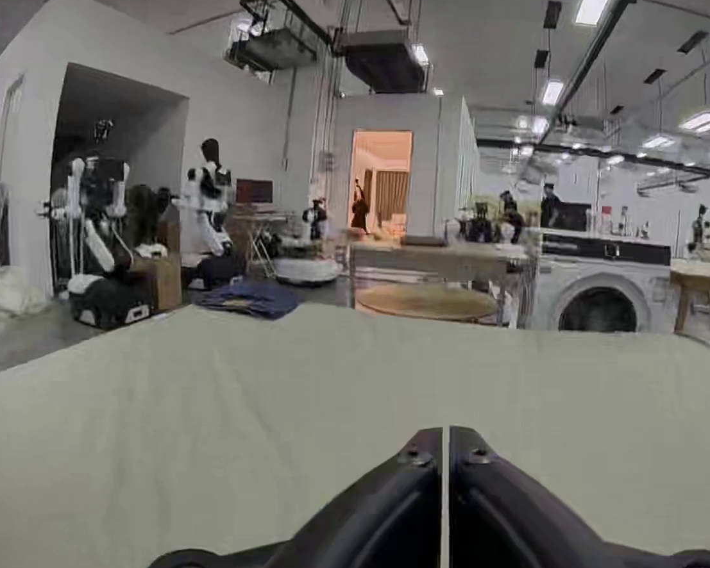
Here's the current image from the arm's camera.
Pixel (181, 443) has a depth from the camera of 16.7 inches.
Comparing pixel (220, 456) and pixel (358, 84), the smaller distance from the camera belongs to pixel (220, 456).
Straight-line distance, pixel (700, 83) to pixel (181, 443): 363.6 inches.
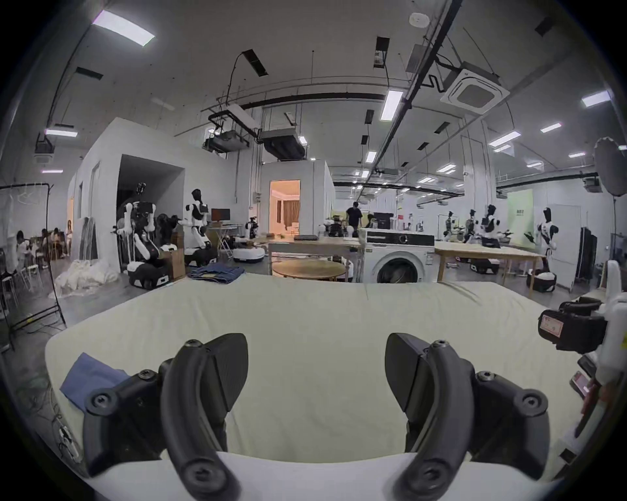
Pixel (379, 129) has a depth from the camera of 261.6 inches.
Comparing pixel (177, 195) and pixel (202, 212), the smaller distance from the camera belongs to pixel (202, 212).
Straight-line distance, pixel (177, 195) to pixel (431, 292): 214.6 inches.
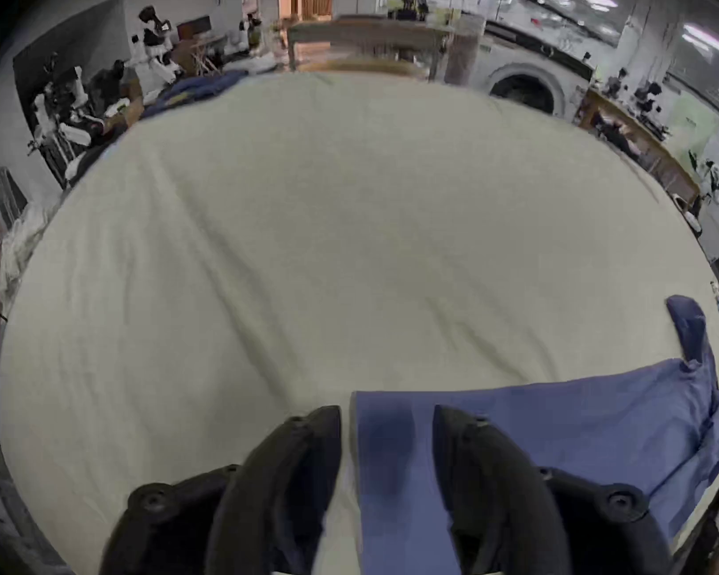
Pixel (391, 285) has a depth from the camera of 7.0 inches.
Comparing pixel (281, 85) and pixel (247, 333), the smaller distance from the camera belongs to pixel (247, 333).
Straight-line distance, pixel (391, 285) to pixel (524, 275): 4.7 inches.
